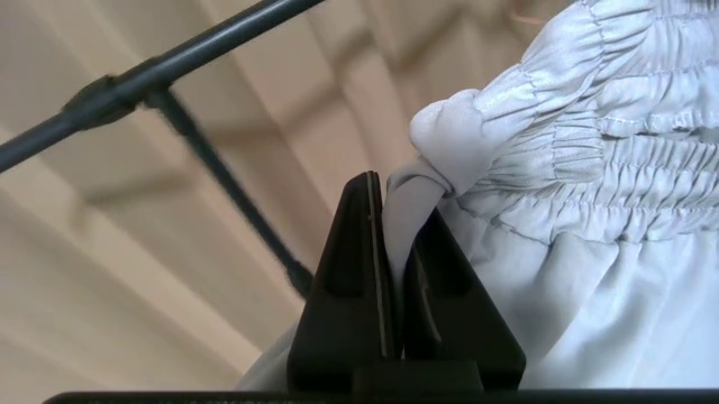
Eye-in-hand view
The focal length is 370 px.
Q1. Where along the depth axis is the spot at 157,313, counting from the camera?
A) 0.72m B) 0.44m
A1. A

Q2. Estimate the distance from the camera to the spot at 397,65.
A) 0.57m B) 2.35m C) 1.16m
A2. A

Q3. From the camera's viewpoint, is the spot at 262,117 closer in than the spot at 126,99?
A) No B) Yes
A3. A

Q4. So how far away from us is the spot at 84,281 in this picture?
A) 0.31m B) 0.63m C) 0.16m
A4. B

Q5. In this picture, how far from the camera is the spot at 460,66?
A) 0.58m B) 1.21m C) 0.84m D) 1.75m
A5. A

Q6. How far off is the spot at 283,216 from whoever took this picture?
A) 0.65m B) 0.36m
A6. A

